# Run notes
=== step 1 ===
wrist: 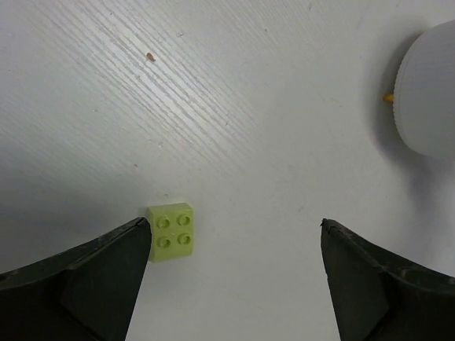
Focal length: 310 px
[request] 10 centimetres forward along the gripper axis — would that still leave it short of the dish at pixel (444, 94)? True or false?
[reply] True
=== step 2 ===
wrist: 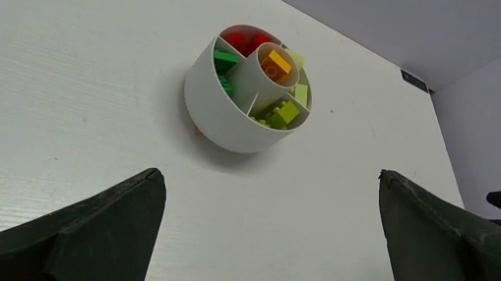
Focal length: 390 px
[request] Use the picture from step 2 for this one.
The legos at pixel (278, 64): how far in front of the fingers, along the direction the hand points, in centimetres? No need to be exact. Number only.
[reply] 28
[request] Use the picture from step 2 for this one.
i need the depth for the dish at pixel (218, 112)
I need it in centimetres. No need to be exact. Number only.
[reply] 44
